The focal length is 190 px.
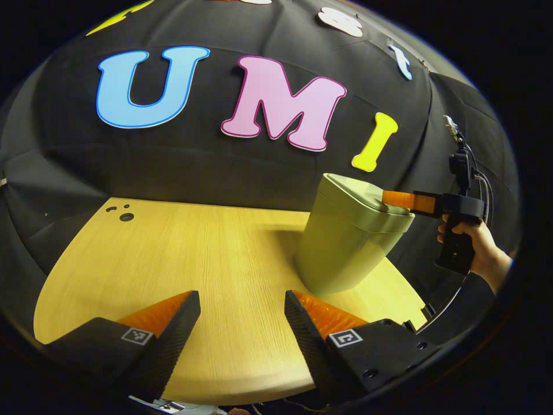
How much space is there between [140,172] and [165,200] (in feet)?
0.521

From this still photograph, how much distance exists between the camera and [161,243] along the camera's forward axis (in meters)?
0.436

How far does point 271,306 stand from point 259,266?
0.143 meters

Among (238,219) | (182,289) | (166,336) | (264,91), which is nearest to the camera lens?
(166,336)

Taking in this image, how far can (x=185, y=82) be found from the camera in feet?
1.116

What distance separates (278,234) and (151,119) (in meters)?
0.589

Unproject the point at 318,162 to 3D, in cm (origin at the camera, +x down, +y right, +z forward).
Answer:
(-18.3, 15.5, 63.9)

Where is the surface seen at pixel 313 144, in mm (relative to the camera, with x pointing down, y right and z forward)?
(-237, 130, 586)

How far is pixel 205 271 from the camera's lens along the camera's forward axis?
1.334ft

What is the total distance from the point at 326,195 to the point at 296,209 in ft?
1.165

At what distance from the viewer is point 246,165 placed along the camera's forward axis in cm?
58.7

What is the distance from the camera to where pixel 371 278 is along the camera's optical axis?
545mm

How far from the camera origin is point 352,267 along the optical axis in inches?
15.39

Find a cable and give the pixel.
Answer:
(456, 293)

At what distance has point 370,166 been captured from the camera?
72.2cm

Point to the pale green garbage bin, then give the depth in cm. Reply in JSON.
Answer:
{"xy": [348, 242], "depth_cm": 35.3}

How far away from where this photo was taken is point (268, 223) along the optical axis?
0.694m

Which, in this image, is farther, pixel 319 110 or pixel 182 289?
pixel 319 110

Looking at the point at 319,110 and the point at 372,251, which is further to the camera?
the point at 319,110

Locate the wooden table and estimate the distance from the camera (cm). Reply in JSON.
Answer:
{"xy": [195, 259], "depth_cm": 43.2}
